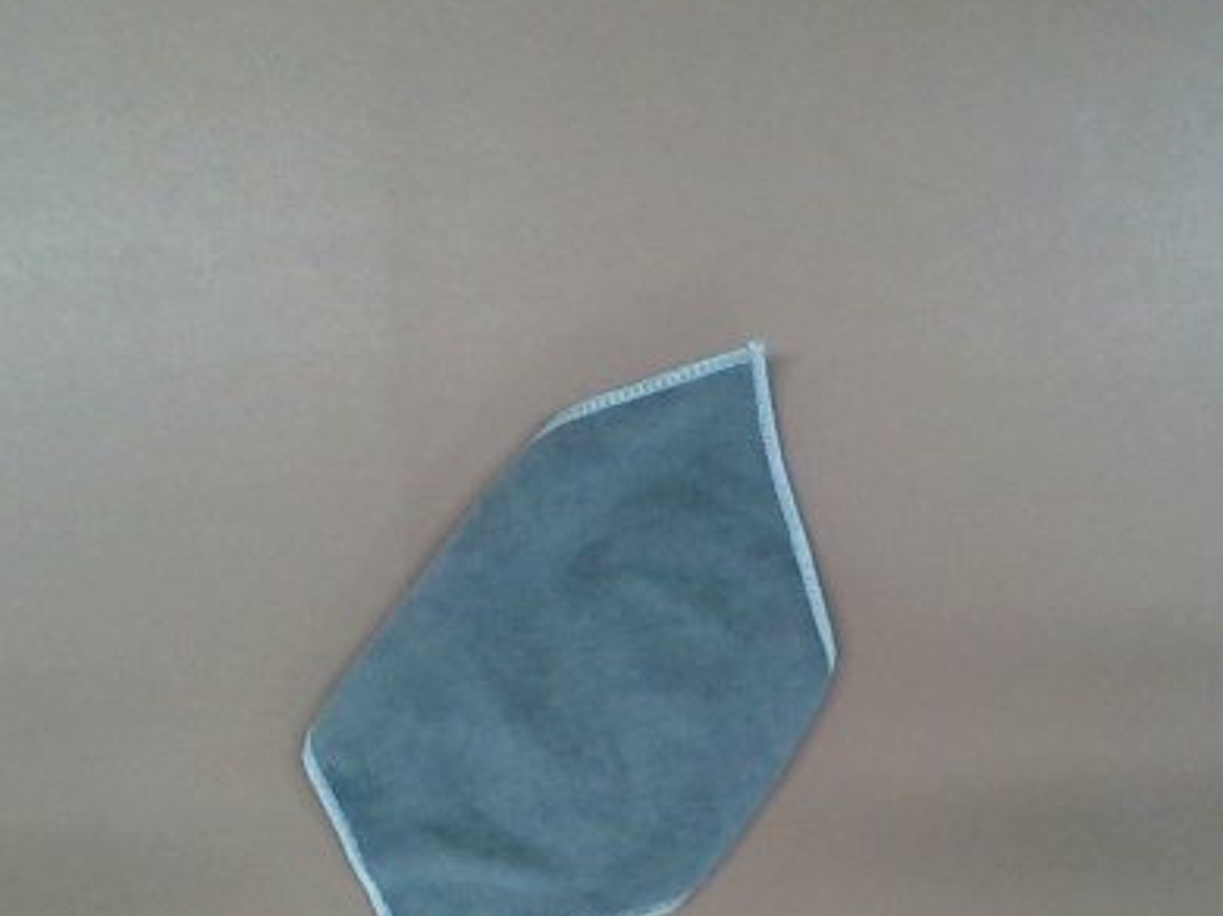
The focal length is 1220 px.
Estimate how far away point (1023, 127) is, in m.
0.51
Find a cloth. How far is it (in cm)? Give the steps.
Position in the image: (553, 745)
Edge pixels: (304, 763), (819, 592)
Span in the image = √((819 - 304)² + (763 - 592)²) = 543 px
Actual span ≈ 24.5 cm
Distance = focal length · actual span / span in the image = 1220 · 24.5 / 543 = 55.0 cm
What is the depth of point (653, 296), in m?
0.52
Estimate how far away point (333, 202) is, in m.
0.51
